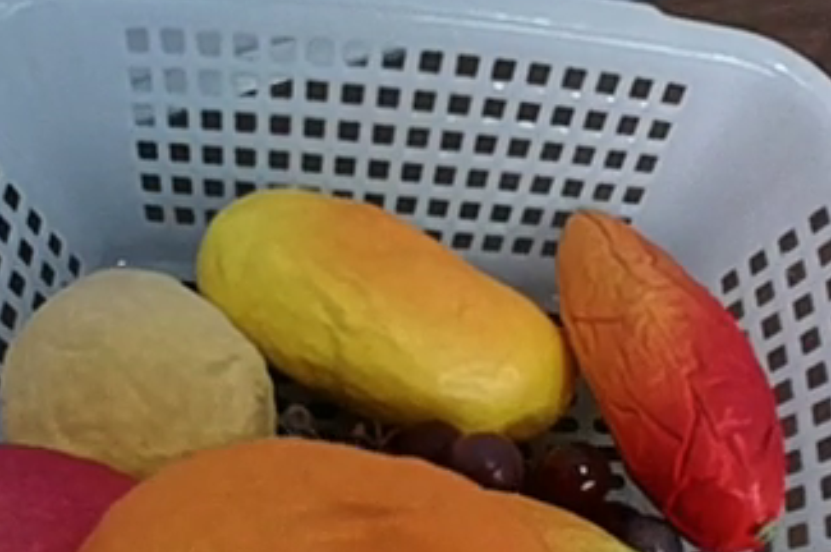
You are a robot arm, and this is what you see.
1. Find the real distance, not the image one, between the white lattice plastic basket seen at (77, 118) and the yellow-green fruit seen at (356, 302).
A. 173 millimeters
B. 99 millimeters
B. 99 millimeters
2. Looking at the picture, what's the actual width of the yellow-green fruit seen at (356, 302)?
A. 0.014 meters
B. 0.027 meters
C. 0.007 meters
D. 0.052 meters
D. 0.052 meters
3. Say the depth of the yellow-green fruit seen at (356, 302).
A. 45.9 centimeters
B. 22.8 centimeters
B. 22.8 centimeters
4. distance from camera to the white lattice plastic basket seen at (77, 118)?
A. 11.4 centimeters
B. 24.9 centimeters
B. 24.9 centimeters
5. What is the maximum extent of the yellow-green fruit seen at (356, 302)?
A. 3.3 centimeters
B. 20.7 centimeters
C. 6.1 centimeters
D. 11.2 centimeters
D. 11.2 centimeters
